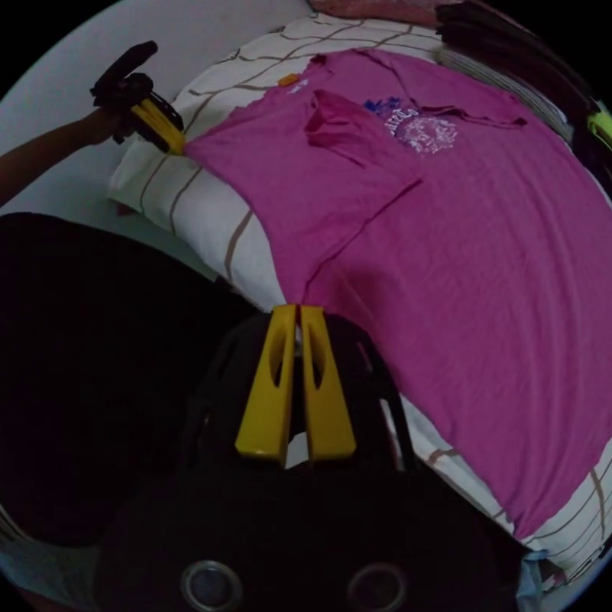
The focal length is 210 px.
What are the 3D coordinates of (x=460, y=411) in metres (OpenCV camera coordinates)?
(0.188, 0.118, 0.197)

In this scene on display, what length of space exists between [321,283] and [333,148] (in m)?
0.228

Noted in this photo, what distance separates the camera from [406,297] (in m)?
0.236

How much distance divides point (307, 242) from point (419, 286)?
15.3 centimetres

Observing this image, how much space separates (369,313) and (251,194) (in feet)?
0.850

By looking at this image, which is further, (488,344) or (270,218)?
(270,218)

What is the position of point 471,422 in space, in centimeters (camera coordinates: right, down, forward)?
(20.5, 13.1, 18.8)

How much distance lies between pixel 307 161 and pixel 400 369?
328mm

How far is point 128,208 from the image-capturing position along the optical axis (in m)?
0.600

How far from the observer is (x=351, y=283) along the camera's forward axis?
0.258 meters

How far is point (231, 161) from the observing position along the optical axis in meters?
0.345

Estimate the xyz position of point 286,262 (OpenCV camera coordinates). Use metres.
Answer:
(-0.027, -0.061, 0.296)

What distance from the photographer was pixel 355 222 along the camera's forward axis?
268 mm

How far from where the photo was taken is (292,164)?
309 mm

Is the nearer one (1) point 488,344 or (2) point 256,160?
(1) point 488,344

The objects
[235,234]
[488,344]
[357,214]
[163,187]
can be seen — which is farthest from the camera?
[163,187]

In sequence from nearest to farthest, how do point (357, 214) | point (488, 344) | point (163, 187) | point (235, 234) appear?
1. point (488, 344)
2. point (357, 214)
3. point (235, 234)
4. point (163, 187)

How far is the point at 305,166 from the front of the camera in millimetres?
303

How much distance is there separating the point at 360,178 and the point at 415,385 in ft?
0.930

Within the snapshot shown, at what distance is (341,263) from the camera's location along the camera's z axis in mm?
266

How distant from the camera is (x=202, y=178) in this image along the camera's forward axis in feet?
1.285

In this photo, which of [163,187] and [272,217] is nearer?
[272,217]

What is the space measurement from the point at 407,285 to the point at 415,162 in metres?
0.192
